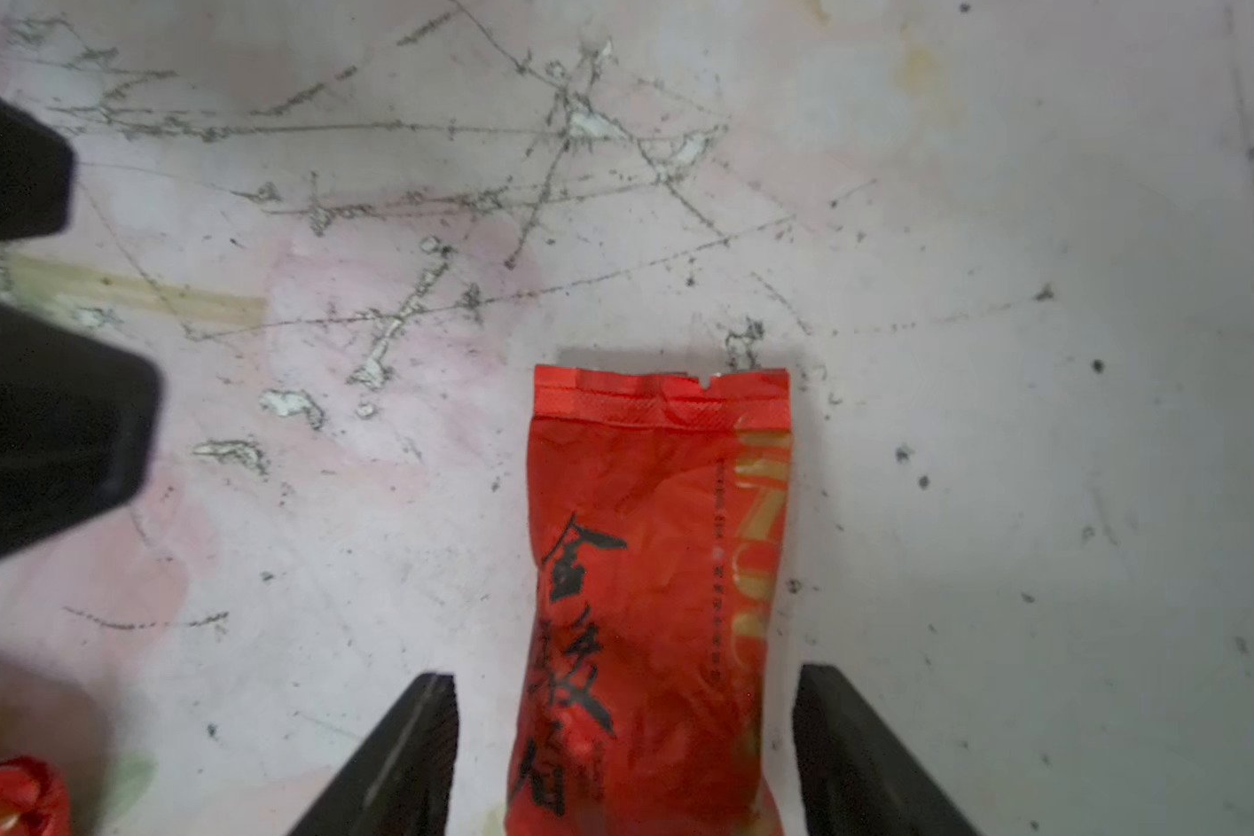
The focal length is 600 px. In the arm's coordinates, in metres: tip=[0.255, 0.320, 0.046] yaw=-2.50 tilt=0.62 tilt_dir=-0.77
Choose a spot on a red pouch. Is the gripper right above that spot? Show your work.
Red pouch: at (641, 807)
Going straight down, the gripper lands at: (625, 687)
Gap right in the image: about 0.002 m
Gap up in the image: about -0.018 m
Image right, in the arm's axes = (cos(yaw), sin(yaw)) = (cos(-2.50), sin(-2.50)) = (-0.801, -0.598)
Image up, in the arm's axes = (-sin(yaw), cos(yaw)) = (0.598, -0.801)
Move = gap right * image right + gap up * image up = 0.002 * (-0.801, -0.598) + (-0.018) * (0.598, -0.801) = (-0.012, 0.013) m
Goal = tip + move = (0.255, 0.320) + (-0.012, 0.013) = (0.243, 0.333) m
Distance to move = sqrt((-0.012)^2 + 0.013^2) = 0.018 m
Lined up (within 0.02 m)? 0.018 < 0.02, so yes
